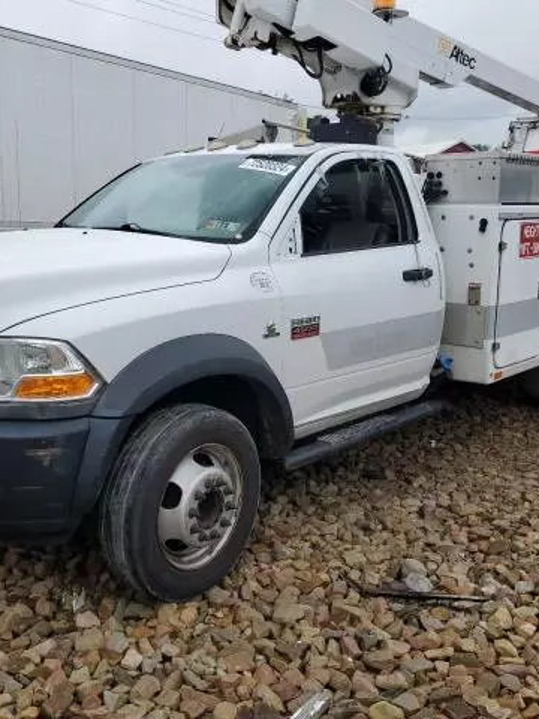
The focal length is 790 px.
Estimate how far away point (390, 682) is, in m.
2.859
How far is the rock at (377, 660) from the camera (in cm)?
300.0
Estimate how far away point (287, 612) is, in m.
3.288
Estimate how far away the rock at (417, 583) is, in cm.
357.2
